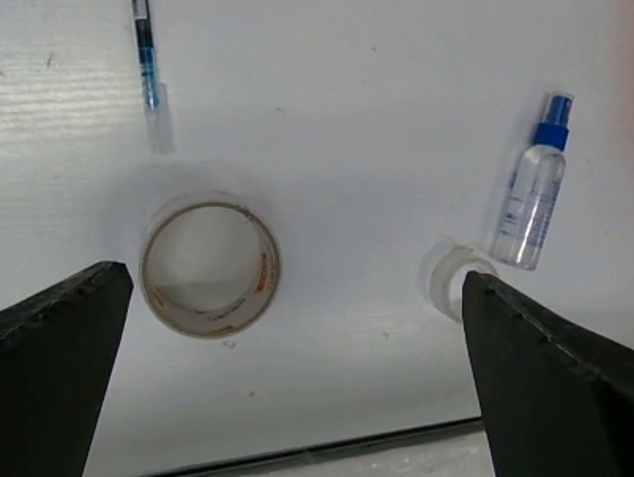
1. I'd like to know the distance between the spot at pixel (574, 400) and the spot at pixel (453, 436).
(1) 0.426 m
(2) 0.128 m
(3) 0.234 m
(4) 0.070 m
(1)
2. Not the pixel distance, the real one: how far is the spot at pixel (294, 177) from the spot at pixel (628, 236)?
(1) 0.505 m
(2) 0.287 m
(2)
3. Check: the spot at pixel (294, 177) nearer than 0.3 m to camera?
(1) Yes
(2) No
(2)
